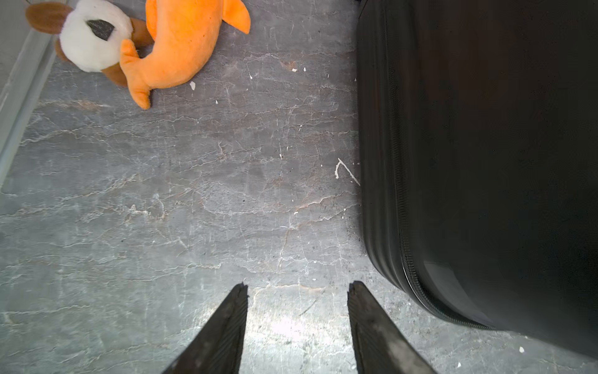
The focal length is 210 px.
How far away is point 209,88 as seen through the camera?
260mm

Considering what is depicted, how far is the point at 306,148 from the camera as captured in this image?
0.883 feet

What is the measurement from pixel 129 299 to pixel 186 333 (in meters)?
0.069

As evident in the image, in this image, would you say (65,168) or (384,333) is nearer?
(384,333)

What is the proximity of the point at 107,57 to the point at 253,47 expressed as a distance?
159mm

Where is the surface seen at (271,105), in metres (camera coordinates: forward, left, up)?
(0.270, 0.034, 0.091)

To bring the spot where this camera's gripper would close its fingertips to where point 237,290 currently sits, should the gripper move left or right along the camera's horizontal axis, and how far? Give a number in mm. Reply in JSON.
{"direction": "left", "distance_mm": 26}

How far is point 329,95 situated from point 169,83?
7.59 inches

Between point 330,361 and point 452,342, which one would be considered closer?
point 330,361

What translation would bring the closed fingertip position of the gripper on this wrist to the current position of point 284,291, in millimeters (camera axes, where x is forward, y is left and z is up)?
(149, 16, -71)

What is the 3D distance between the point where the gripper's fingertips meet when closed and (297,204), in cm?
16.5

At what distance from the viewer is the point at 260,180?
0.256 m

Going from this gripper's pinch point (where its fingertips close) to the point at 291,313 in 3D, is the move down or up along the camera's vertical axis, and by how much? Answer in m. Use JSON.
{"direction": "down", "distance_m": 0.093}

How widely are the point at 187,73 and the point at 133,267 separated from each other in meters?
0.206

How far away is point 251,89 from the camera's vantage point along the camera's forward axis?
26.8 cm

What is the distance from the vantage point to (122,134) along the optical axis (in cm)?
23.9

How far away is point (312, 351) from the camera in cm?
24.0

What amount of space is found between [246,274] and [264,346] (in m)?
0.076

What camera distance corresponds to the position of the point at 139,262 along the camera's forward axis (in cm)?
22.7

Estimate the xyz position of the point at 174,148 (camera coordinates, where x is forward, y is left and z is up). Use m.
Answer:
(0.245, 0.145, 0.035)

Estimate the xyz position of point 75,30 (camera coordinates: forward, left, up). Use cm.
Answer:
(21.0, 22.5, 14.2)

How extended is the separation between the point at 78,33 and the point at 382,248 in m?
0.369

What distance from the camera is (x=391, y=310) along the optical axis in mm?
259

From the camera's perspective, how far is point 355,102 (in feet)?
0.945

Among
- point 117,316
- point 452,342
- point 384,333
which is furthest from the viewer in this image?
point 452,342

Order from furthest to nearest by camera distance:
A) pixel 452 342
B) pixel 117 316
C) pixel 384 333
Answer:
1. pixel 452 342
2. pixel 117 316
3. pixel 384 333

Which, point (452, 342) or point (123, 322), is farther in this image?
point (452, 342)
